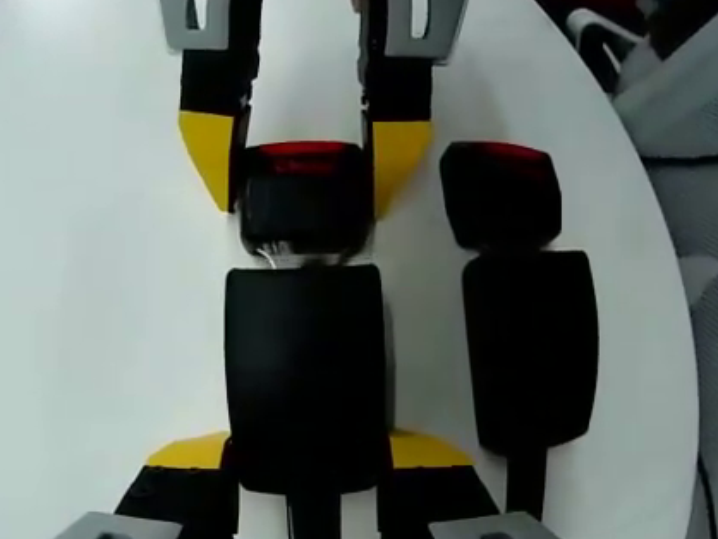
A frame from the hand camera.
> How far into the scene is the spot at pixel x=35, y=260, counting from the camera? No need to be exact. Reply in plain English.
I'd say 126 millimeters.
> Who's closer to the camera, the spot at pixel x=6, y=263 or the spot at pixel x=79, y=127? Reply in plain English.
The spot at pixel x=6, y=263 sits closer.
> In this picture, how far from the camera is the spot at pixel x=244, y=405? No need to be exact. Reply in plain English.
Maybe 95 millimeters.
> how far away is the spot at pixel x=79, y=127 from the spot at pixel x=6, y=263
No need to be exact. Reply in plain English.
It's about 90 millimeters.
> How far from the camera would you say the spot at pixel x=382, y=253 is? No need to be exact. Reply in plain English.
Approximately 146 millimeters.
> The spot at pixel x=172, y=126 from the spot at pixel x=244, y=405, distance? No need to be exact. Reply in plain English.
Approximately 143 millimeters.
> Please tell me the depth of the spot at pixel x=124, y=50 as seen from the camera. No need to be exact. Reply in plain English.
About 179 millimeters from the camera.
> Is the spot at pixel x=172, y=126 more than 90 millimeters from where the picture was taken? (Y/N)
Y
